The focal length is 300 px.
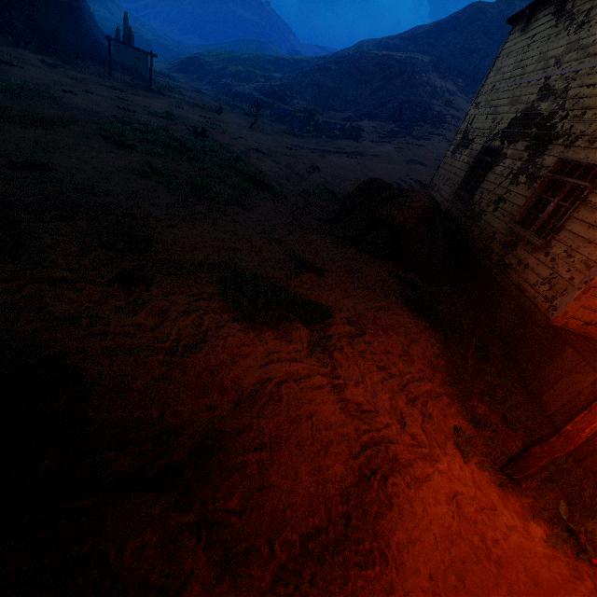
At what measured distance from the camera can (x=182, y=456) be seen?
2.48 meters

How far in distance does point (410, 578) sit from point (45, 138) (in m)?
10.6

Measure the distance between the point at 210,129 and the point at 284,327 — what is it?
15445 mm

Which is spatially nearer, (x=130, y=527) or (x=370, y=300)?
(x=130, y=527)

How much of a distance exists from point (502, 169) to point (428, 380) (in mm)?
6790

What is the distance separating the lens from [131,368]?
298 cm

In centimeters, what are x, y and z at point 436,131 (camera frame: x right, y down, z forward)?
(1172, -1418, 2542)

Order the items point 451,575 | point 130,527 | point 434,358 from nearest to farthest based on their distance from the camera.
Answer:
point 130,527, point 451,575, point 434,358

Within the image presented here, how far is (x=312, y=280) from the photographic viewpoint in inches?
227

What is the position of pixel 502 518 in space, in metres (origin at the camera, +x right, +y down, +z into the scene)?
(1.99, 2.14, 2.91)

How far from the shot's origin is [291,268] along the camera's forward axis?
5887 millimetres

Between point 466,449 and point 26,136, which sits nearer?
point 466,449

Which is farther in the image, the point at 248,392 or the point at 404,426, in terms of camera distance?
the point at 404,426

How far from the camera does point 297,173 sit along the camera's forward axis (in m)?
13.7

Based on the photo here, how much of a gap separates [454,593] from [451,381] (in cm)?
263

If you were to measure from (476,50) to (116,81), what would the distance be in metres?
42.1

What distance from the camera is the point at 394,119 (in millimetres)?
29125

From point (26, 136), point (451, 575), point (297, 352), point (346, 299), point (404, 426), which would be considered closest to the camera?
point (451, 575)

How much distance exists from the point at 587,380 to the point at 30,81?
18.6 metres

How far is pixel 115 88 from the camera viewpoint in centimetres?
1689

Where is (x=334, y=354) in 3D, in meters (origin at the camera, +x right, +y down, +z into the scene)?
(0.50, 0.79, 4.15)

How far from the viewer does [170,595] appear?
5.98ft

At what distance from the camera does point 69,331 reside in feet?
10.3
